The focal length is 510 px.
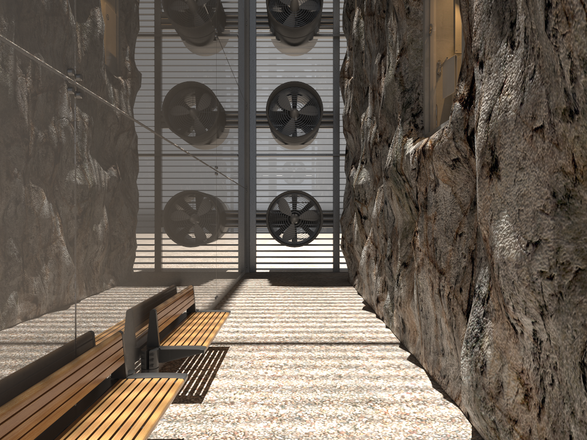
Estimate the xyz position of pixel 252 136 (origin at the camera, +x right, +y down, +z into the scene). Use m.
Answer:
(-1.25, -2.57, 15.55)

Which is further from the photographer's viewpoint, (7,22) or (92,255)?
(92,255)

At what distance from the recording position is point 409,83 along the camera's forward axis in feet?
20.1

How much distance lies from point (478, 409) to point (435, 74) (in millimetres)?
3725

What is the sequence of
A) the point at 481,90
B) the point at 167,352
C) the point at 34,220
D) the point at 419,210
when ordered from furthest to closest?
the point at 419,210, the point at 167,352, the point at 481,90, the point at 34,220

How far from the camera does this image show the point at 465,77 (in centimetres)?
430

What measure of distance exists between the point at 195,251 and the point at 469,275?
4.30m

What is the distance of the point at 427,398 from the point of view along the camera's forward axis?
15.2 ft

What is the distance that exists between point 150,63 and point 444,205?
3.19m

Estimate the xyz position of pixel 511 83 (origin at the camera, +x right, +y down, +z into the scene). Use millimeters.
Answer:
(1363, -856, 3184)

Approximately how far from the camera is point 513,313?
3124 millimetres

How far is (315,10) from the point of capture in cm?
1568

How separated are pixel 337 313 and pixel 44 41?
22.5 feet

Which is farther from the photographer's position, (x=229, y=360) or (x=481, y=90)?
(x=229, y=360)

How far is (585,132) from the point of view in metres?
2.52

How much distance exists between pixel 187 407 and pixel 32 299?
2.10 metres

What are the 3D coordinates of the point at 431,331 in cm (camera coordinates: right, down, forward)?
(141, 114, 520)

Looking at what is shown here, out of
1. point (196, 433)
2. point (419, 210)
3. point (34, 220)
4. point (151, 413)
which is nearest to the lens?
point (34, 220)

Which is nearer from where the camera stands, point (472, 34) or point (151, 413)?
point (151, 413)

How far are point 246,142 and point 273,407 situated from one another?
1181 centimetres

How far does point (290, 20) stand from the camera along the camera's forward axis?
14.5 metres

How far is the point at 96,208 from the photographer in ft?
12.1

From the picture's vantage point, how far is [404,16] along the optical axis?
618 cm
